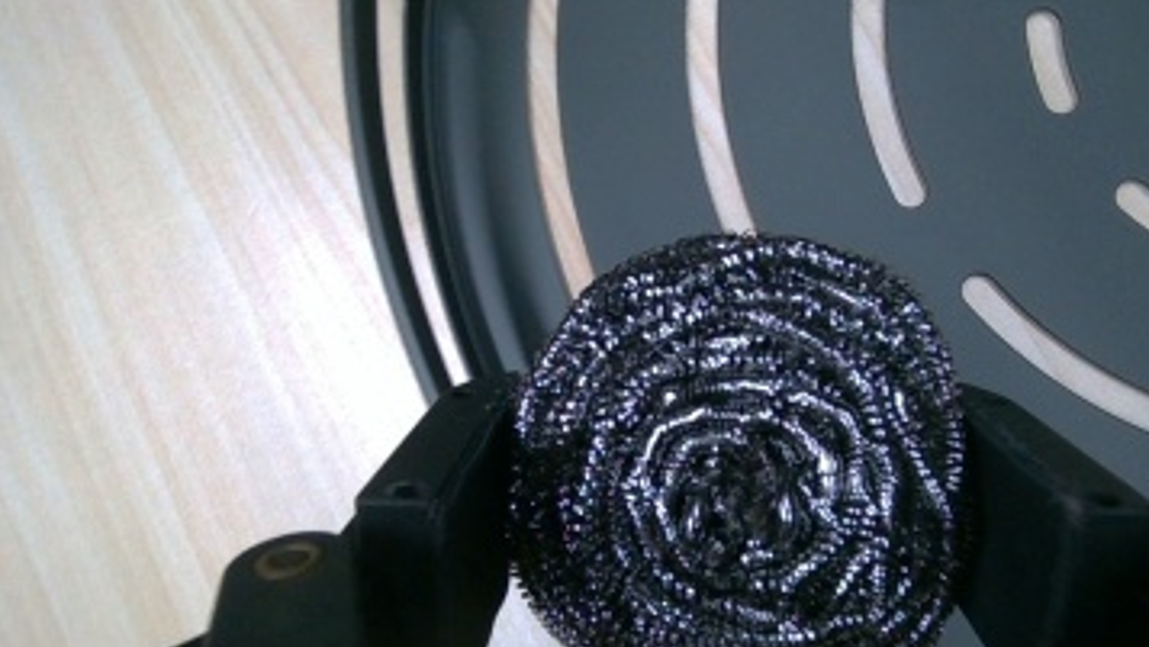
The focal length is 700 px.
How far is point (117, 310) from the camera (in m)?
0.18
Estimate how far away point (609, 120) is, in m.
0.17
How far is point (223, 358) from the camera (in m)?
0.18
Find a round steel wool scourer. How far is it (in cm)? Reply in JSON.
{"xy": [738, 532], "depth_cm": 6.6}
